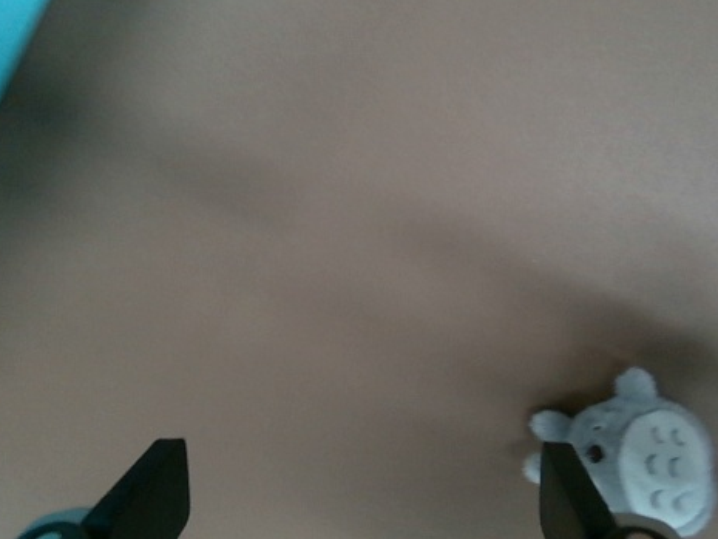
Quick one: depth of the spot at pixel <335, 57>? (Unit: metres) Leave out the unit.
0.337
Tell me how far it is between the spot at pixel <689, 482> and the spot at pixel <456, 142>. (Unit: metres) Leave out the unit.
0.243
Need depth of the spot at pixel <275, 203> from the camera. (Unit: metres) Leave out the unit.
0.363
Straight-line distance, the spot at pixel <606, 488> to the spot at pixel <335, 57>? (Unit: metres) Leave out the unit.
0.299
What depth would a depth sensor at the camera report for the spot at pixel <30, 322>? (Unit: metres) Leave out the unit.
0.387
